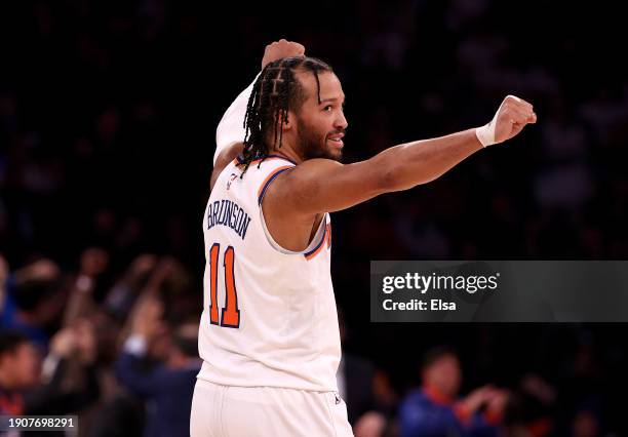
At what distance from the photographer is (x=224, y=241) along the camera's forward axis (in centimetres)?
721

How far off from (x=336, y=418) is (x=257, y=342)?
373 mm

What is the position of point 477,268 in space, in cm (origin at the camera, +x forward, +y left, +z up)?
(1389, -110, -34)

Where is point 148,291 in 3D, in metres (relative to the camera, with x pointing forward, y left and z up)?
(16.27, 1.31, -0.58)

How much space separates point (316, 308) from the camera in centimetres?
701

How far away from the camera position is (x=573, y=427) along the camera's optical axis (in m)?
15.8

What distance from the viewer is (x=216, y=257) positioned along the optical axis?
7.27m

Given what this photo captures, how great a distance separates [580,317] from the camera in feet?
48.6

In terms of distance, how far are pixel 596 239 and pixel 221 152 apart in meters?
8.80

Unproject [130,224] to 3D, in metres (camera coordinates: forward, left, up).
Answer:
(19.33, 1.72, -0.05)

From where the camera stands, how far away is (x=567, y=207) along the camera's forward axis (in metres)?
18.3

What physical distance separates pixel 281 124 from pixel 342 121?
23 centimetres

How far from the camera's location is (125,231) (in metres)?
19.3

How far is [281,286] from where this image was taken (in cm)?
693

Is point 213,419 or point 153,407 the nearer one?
point 213,419

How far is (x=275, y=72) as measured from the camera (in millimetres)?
7379

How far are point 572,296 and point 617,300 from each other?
361 millimetres

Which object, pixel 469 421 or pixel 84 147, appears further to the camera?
pixel 84 147

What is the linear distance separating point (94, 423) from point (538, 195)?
21.2ft

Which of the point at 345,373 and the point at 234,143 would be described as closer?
the point at 234,143

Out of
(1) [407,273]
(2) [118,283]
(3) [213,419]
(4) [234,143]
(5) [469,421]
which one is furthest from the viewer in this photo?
(2) [118,283]

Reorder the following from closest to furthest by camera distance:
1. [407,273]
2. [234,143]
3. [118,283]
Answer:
[234,143] < [407,273] < [118,283]

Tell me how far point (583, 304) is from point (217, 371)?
725 cm
